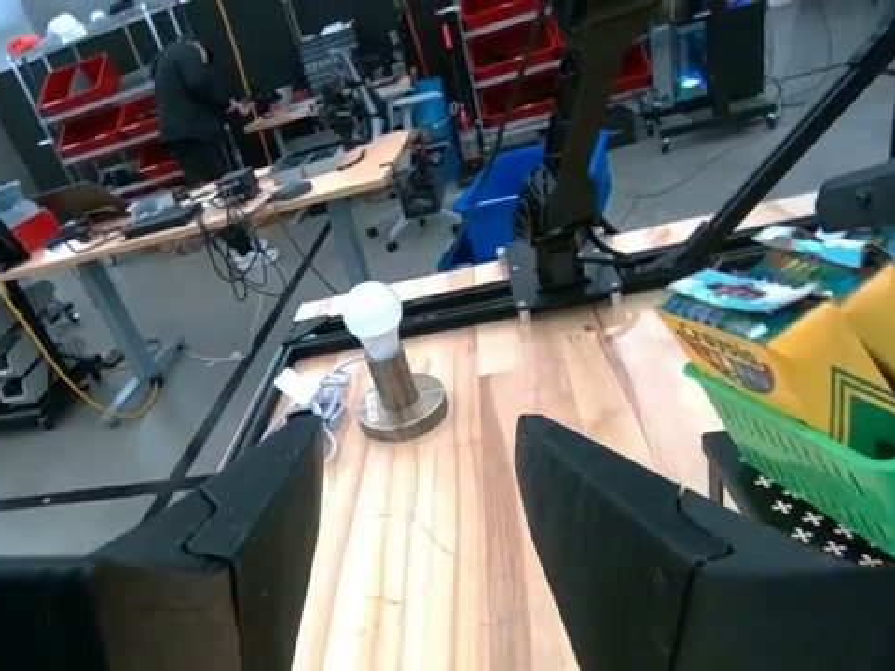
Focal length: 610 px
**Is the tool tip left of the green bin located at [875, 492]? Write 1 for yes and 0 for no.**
1

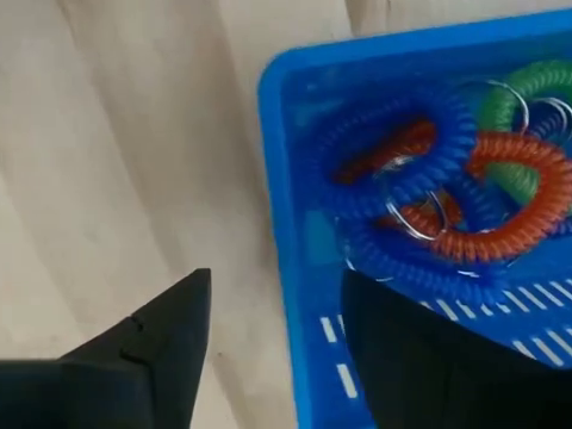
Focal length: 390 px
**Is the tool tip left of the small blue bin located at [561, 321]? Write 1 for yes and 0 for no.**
1

